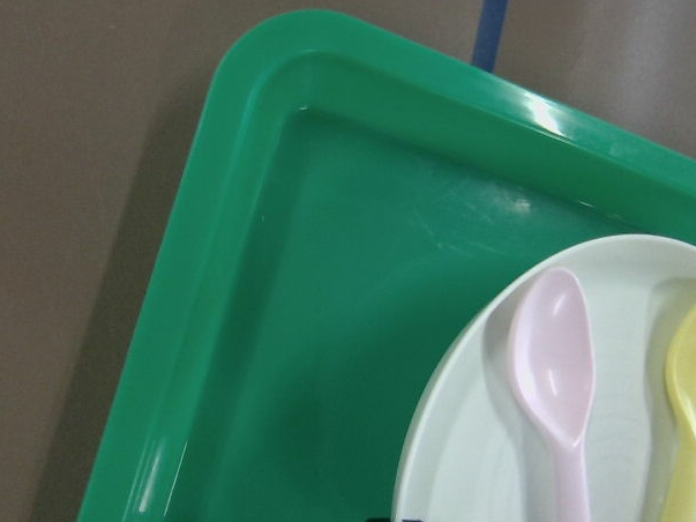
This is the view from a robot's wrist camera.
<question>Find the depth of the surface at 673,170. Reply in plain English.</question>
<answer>The distance from the camera to the surface at 673,170 is 7.6 inches.</answer>
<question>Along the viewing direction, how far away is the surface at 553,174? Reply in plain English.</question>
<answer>The scene depth at the surface at 553,174 is 7.8 inches.</answer>
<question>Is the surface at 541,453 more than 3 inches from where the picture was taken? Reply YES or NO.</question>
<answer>YES</answer>
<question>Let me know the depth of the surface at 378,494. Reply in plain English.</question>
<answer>The camera is separated from the surface at 378,494 by 7.7 inches.</answer>
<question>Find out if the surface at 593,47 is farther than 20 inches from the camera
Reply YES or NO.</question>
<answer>NO</answer>
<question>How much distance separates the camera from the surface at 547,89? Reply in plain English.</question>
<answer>The range from the camera to the surface at 547,89 is 8.5 inches.</answer>
